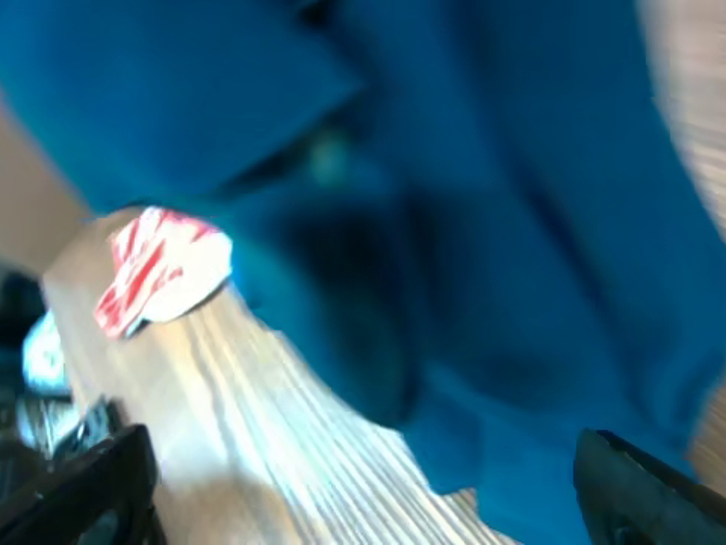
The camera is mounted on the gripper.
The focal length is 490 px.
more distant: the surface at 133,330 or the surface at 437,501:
the surface at 133,330
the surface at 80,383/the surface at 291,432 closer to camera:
the surface at 291,432
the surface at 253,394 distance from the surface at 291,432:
0.062 meters
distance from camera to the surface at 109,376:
0.590 meters
